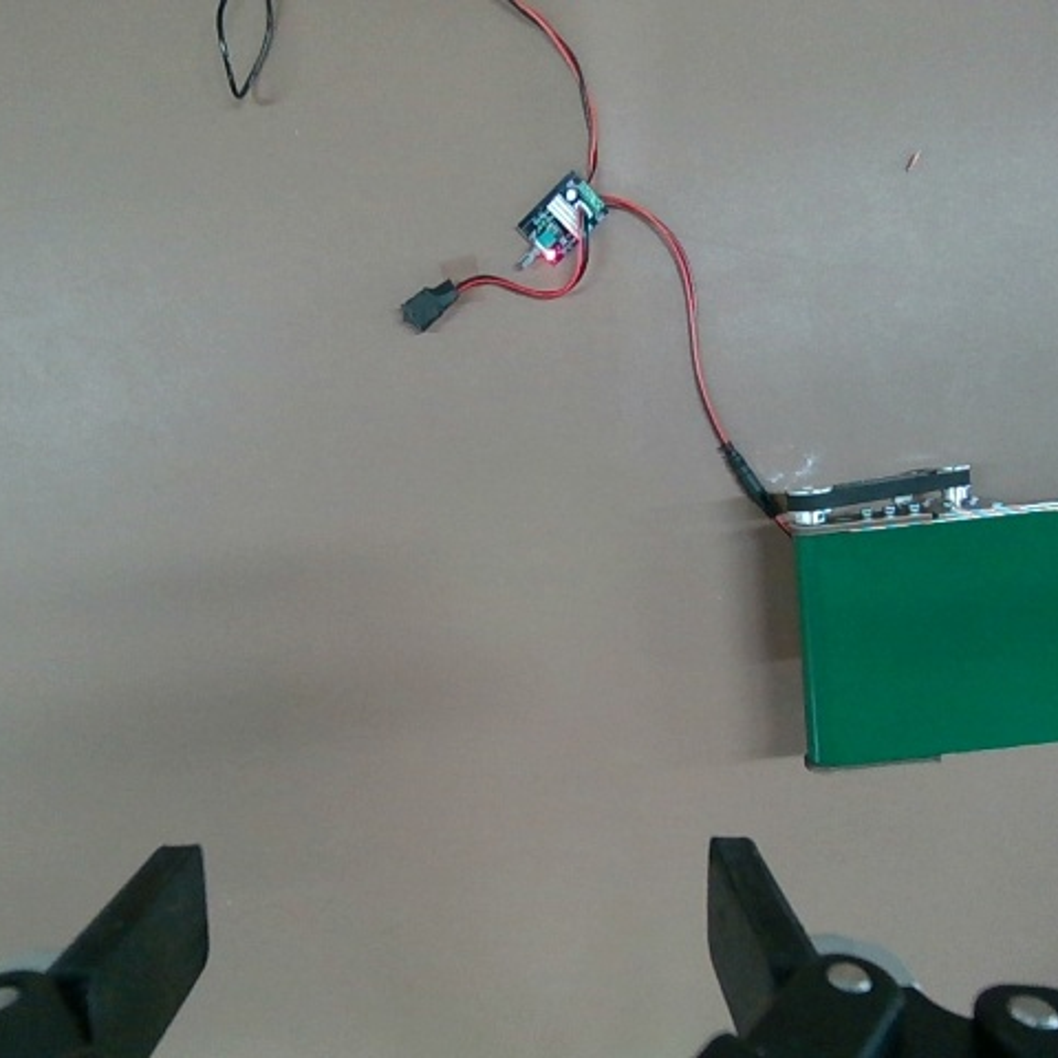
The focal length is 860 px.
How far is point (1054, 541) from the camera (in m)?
0.508
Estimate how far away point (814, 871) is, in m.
0.620
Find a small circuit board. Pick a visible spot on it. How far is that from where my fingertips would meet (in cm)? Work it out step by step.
Where the fingertips would meet: pixel (462, 861), depth ≈ 16.4 cm
Small circuit board: pixel (569, 210), depth ≈ 53.9 cm
Forward = object depth - fingertip depth = 53.9 - 16.4 = 37.5 cm
Right of the fingertips ≈ 4.4 cm
Down from the fingertips ≈ -27.0 cm
Distance = √(forward² + right² + down²) = √(37.5² + 4.4² + (-27.0)²) = 46.4 cm
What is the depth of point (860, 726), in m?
0.529
